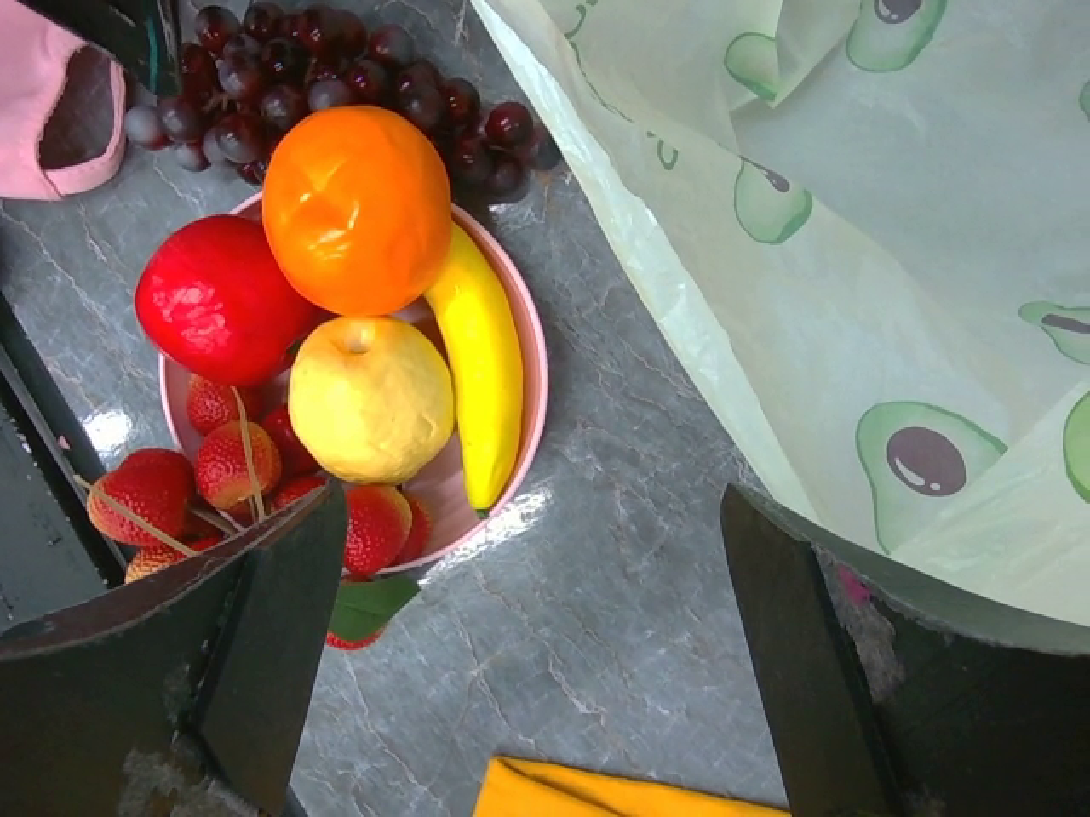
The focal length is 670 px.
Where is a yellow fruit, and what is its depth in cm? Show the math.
Pixel: (368, 387)
Edges: (288, 400), (452, 400)
Size in pixels = 452 - 288 = 164 px
Physical size ≈ 7.1 cm
Distance = focal length * physical size / size in pixels = 670 * 7.1 / 164 = 29.0 cm
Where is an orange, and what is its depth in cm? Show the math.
Pixel: (358, 188)
Edges: (356, 106), (356, 315)
Size in pixels = 315 - 106 = 209 px
Physical size ≈ 8.1 cm
Distance = focal length * physical size / size in pixels = 670 * 8.1 / 209 = 26.0 cm
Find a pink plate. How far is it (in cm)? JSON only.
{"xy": [436, 484], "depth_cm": 34.9}
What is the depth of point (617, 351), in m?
0.34
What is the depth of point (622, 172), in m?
0.17
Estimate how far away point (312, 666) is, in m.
0.13
